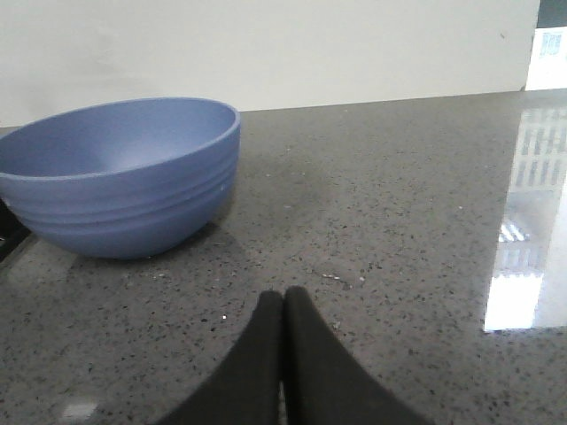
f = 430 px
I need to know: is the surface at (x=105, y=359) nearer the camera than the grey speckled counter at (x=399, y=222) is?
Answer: yes
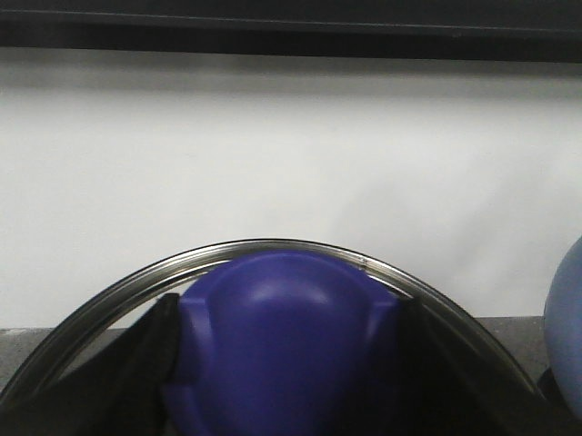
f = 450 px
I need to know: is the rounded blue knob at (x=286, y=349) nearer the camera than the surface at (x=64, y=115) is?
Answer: yes
